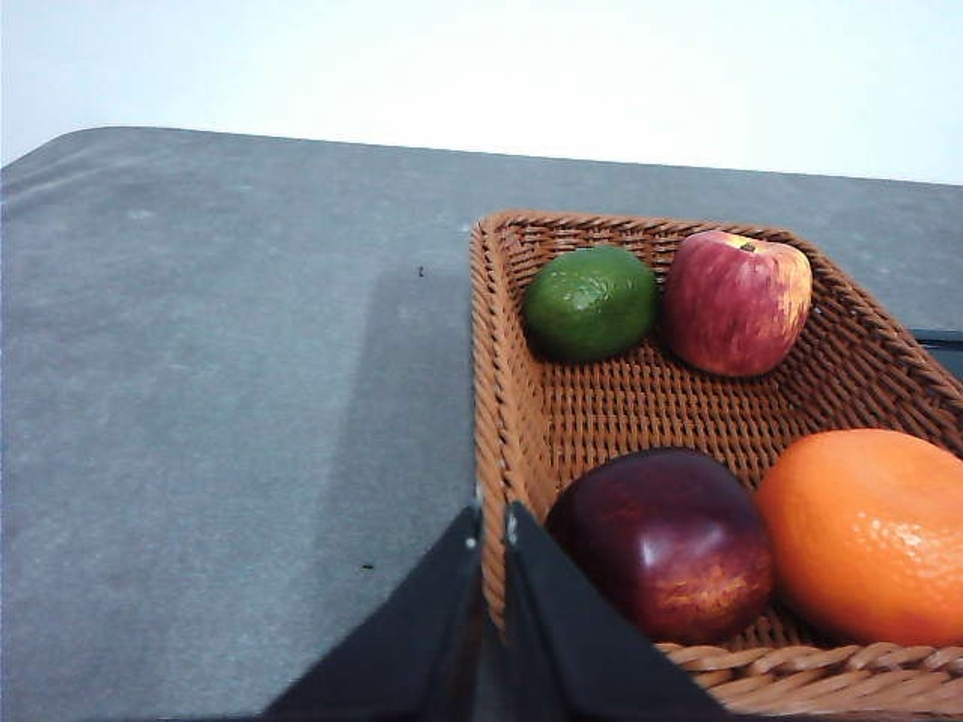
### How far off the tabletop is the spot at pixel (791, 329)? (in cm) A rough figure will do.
5

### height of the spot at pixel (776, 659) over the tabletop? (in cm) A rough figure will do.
7

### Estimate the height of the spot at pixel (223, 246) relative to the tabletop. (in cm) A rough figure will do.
0

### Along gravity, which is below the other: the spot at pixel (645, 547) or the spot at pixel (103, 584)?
spot at pixel (103, 584)

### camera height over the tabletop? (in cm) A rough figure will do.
21

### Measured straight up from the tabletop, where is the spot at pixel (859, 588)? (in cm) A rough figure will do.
5

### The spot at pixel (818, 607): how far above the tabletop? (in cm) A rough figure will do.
4

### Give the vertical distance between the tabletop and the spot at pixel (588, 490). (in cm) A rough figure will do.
6

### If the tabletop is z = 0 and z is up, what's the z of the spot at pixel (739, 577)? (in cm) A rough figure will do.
6

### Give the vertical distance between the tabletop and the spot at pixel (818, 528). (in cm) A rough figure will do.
6

